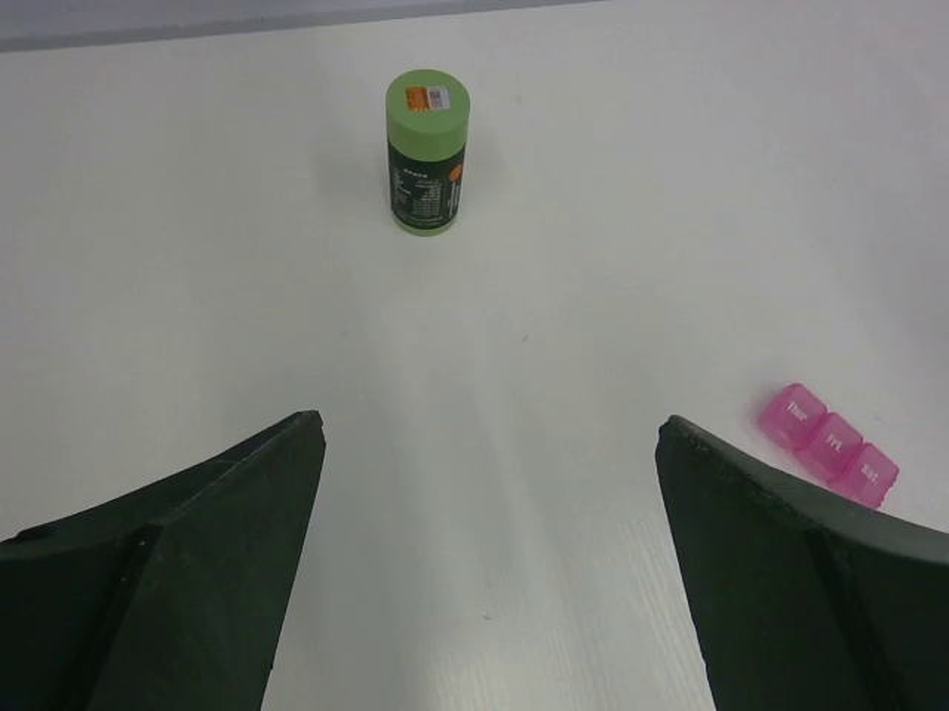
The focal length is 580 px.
(1) Is the tool tip closer to the pink pill box seen at x=825, y=443 or the green pill bottle seen at x=426, y=102?
Solution: the green pill bottle
